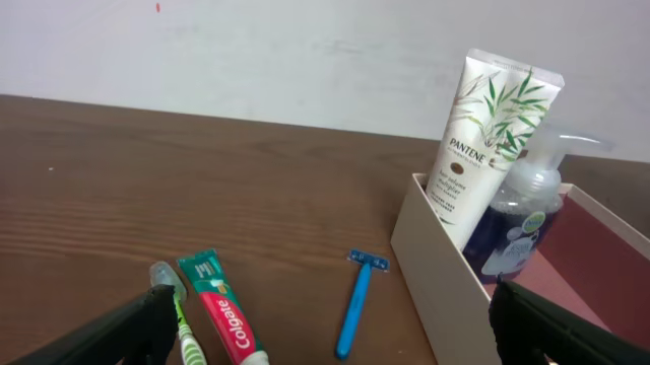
### Does moving the green-white toothbrush located at (164, 275) rightward, as the camera sees it, eat into the gap between it and the blue razor located at (371, 262)?
Yes

### From the camera's view, which side of the blue razor located at (371, 262) faces away from the green-white toothbrush located at (164, 275), right or left, so a sideways reach there won't hit the green-white toothbrush located at (164, 275)?
Right

### Splitting the image down the middle, would the right piece hold more or less of the toothpaste located at (201, 269) than the left piece?
Less

### Suppose another picture is butted against this photo's right edge. Is the toothpaste located at (201, 269) nearer that shared border than the opposite edge?
No

